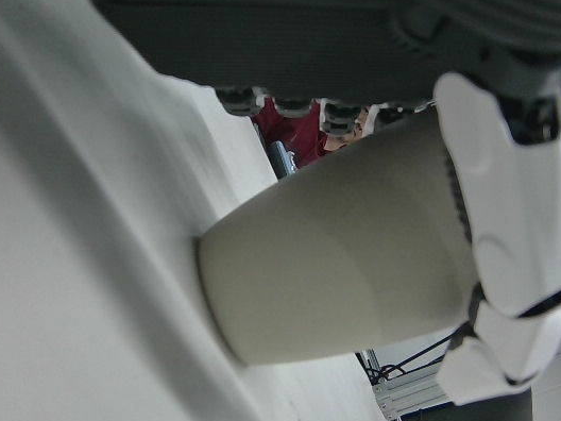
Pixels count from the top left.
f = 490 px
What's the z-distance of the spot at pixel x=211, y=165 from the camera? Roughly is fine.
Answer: Estimated at 26cm.
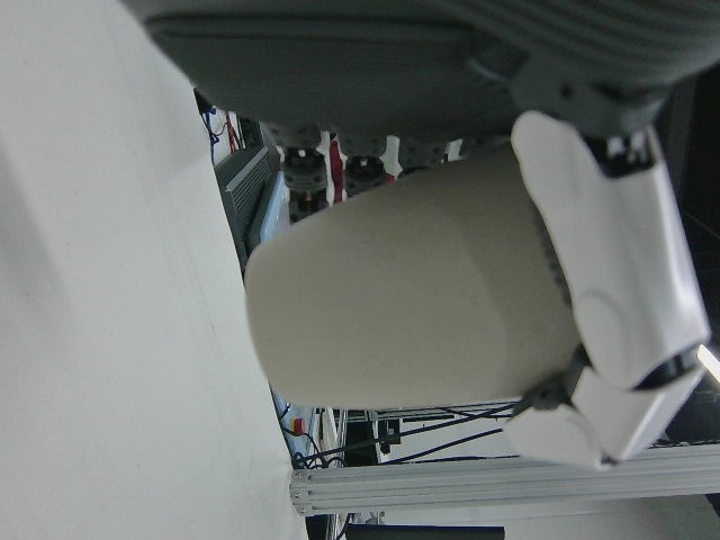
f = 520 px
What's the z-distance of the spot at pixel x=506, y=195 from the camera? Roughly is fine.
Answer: Estimated at 11cm.
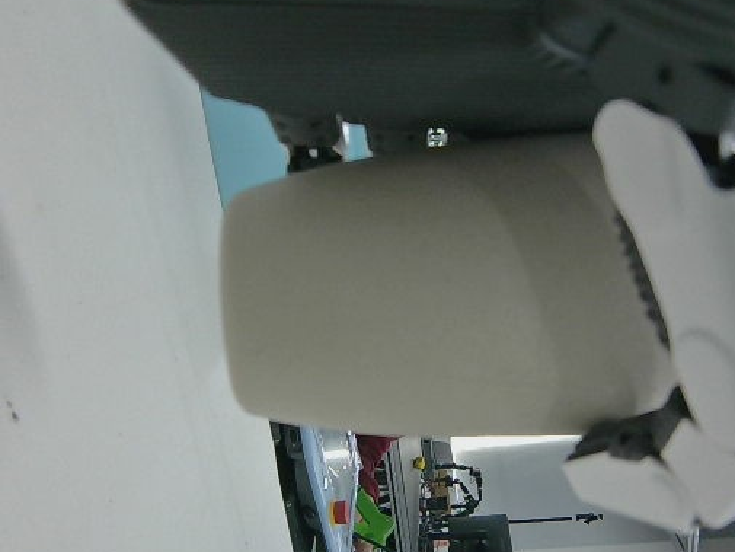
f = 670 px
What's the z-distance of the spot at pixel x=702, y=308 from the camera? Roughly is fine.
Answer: Estimated at 8cm.
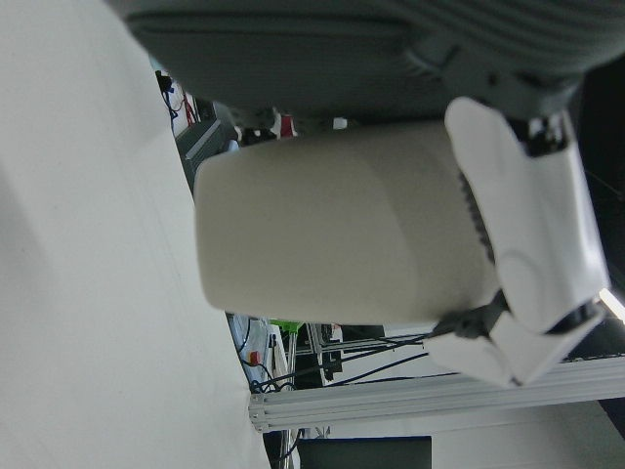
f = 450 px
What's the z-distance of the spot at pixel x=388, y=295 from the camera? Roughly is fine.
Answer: Estimated at 12cm.
